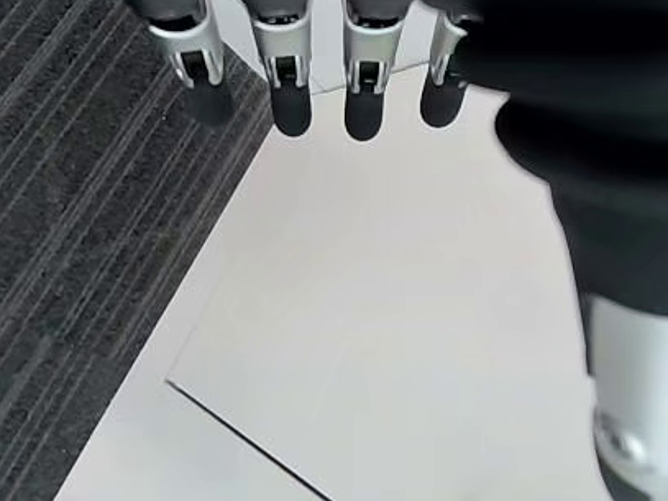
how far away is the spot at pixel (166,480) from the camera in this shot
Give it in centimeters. approximately 50.0 centimeters
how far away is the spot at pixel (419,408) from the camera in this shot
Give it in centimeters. approximately 33.9 centimeters
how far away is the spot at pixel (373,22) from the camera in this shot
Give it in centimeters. approximately 13.5 centimeters
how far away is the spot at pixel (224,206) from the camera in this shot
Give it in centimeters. approximately 73.9 centimeters
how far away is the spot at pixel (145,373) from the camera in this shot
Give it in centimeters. approximately 64.4 centimeters
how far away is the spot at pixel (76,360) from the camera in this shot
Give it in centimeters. approximately 63.9 centimeters
